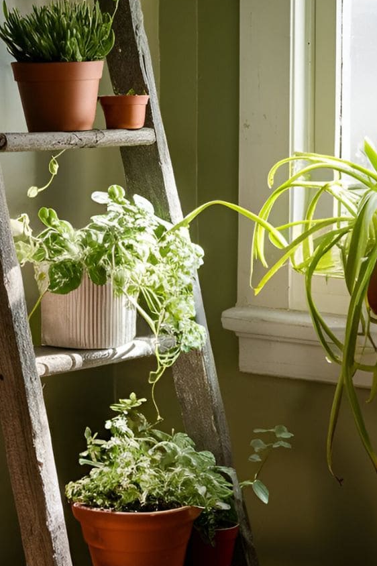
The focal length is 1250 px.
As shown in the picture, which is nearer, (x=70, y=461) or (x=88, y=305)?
(x=88, y=305)

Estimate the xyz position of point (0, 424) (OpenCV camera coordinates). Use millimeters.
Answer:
(-392, 296, 2587)

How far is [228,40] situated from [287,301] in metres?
0.59

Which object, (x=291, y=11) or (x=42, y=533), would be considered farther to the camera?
(x=291, y=11)

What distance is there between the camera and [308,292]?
2360mm

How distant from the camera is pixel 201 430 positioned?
8.45 ft

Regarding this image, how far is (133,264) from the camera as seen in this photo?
2320 millimetres

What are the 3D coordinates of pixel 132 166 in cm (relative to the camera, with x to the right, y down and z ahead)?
(-12, -24, 258)

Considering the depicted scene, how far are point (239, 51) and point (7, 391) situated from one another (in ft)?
3.28

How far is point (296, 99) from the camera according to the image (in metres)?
2.70

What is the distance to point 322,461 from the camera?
8.85 ft

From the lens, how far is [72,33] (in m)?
2.31

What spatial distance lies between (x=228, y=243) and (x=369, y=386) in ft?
1.51

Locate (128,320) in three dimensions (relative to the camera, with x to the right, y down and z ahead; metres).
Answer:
(-0.12, 0.07, 2.40)

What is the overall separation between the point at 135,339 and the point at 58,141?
428mm

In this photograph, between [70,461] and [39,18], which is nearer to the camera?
[39,18]

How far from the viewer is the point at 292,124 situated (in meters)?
2.69

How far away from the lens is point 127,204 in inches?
93.8

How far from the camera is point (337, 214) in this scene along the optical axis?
271 centimetres

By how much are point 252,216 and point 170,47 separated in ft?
1.97

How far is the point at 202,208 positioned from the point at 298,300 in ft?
1.20
